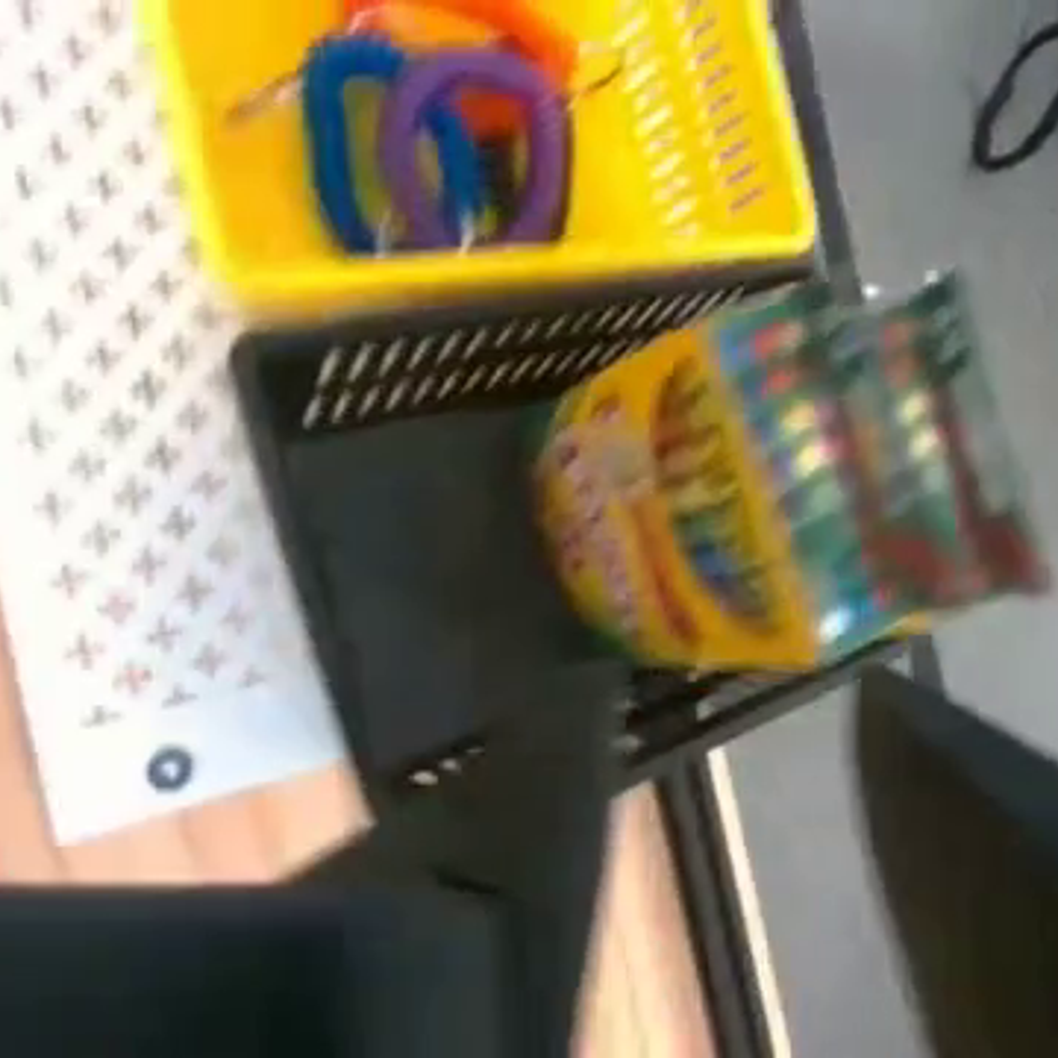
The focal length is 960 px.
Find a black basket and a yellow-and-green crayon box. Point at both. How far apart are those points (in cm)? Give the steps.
Black basket: pixel (395, 559), depth ≈ 24.1 cm
Yellow-and-green crayon box: pixel (777, 501), depth ≈ 18.9 cm
Difference across the image ≈ 9.1 cm
Depth difference = 24.1 - 18.9 = 5.2 cm
Straight-line distance = √(difference across the image² + depth difference²) = √(9.1² + 5.2²) = 10.5 cm
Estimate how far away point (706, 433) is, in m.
0.196
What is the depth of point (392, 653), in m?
0.237
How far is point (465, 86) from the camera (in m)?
0.225
